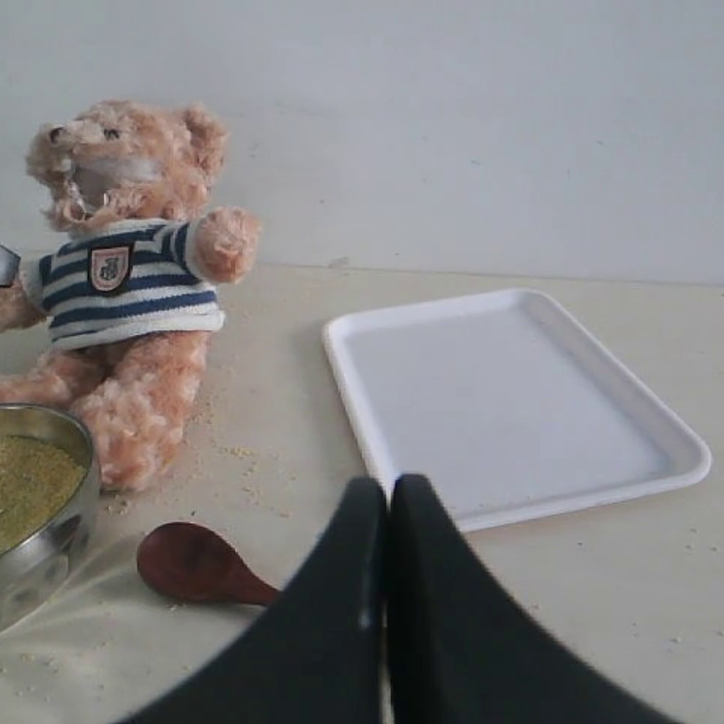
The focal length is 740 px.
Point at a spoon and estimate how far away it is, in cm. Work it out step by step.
Location: (189, 564)
Endpoints: (197, 603), (219, 537)
Apparent size = sqrt((219 - 197)^2 + (603 - 537)^2) = 70 px
Actual size: about 3.5 cm
Distance = focal length * actual size / apparent size = 740 * 3.5 / 70 = 37.0 cm
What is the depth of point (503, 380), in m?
0.531
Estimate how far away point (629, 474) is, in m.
0.440
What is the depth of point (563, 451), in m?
0.460
